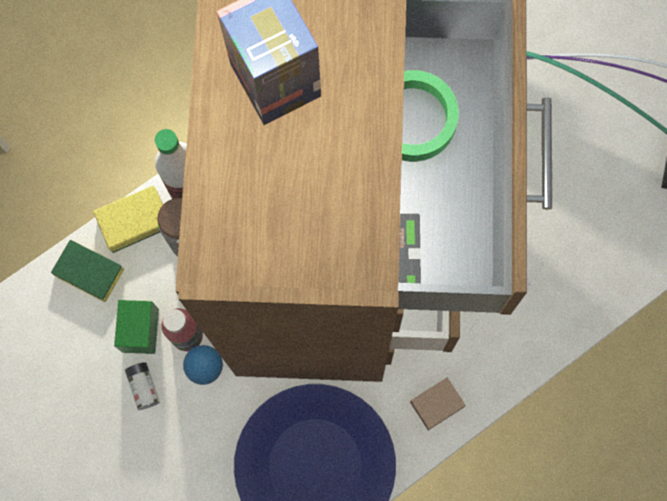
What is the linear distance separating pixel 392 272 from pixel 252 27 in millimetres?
268

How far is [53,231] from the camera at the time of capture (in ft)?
7.96

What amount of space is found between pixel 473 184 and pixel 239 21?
0.35 metres

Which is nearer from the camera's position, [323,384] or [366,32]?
[366,32]

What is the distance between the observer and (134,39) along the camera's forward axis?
253.5 cm

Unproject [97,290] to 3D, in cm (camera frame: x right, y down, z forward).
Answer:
(-34.5, 5.8, 162.3)

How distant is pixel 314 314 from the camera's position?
3.687ft

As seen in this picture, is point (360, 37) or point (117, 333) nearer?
point (360, 37)

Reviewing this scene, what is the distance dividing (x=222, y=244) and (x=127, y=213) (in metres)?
0.59

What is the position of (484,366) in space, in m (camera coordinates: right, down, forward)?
(0.219, 0.167, 1.612)

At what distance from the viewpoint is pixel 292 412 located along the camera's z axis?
1590 mm

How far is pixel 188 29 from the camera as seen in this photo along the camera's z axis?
8.332 ft

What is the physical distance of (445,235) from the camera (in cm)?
122.4

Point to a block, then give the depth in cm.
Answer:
[136,326], 157.1 cm

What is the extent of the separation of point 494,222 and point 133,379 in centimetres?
63.0

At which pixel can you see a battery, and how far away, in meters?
(142,386), 1.580 meters

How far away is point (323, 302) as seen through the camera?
3.520ft

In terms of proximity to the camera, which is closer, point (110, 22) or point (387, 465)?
point (387, 465)

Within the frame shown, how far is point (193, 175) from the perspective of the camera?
1107 mm
